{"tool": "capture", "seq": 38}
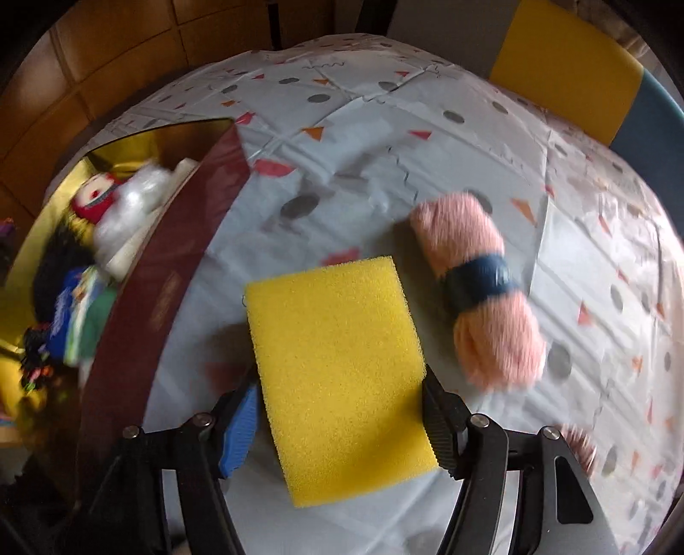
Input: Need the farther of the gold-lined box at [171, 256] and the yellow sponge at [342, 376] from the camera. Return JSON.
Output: {"answer": "gold-lined box"}
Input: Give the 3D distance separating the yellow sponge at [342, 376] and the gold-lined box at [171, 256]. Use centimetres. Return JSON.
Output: {"answer_cm": 11.7}
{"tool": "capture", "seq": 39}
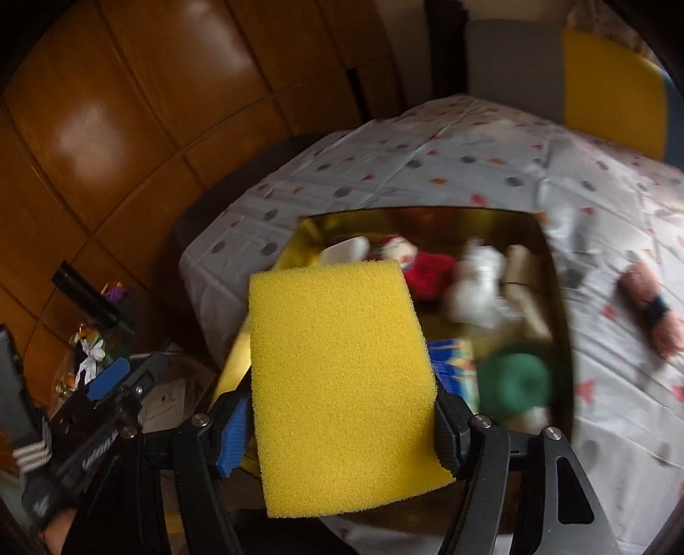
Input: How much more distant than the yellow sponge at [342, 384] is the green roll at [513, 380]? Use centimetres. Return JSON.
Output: {"answer_cm": 5.9}
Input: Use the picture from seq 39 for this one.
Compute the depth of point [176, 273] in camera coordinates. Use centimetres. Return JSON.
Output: {"answer_cm": 80.1}
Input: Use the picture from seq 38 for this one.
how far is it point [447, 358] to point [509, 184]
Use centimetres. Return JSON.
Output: {"answer_cm": 19.6}
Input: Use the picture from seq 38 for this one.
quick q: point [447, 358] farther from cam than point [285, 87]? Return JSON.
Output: {"answer": false}
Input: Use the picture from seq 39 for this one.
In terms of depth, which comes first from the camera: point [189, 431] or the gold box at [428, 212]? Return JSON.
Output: {"answer": "point [189, 431]"}
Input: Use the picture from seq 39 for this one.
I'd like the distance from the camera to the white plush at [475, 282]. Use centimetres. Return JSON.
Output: {"answer_cm": 19.8}
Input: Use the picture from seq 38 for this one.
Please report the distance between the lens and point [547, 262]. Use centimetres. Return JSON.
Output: {"answer_cm": 17.2}
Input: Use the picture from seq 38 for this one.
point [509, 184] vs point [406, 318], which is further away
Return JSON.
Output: {"answer": "point [509, 184]"}
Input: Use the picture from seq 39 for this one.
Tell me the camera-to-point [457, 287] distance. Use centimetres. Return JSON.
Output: {"answer_cm": 20.6}
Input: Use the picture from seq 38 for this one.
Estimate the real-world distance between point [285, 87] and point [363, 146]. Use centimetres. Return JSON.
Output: {"answer_cm": 19.4}
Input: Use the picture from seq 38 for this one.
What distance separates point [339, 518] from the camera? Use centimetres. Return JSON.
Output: {"answer_cm": 10.7}
